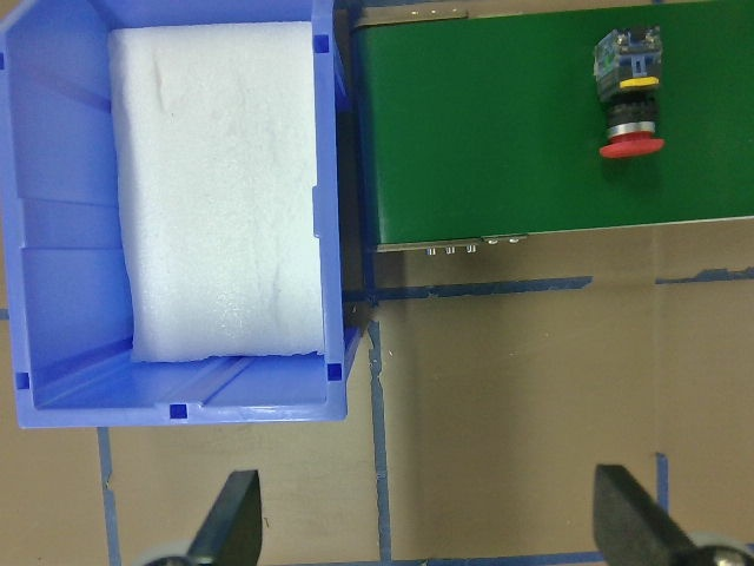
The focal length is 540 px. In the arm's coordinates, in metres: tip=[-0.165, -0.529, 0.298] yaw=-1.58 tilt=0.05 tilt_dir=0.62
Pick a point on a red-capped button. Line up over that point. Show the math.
Red-capped button: pixel (628, 96)
Where the gripper would land: (404, 329)
Offset right in the image ≈ 0.145 m
Offset up in the image ≈ 0.166 m
Image right, in the arm's axes = (cos(yaw), sin(yaw)) = (cos(-1.58), sin(-1.58)) = (-0.009, -1.000)
Image up, in the arm's axes = (-sin(yaw), cos(yaw)) = (1.000, -0.009)
Move = offset right × image right + offset up × image up = 0.145 × (-0.009, -1.000) + 0.166 × (1.000, -0.009) = (0.165, -0.146) m
Target = tip + move = (-0.165, -0.529) + (0.165, -0.146) = (0.000, -0.675) m
Length of the move = √(0.165² + (-0.146)²) = 0.220 m
Lined up before moving (within 0.02 m)? 0.220 ≥ 0.02, so no
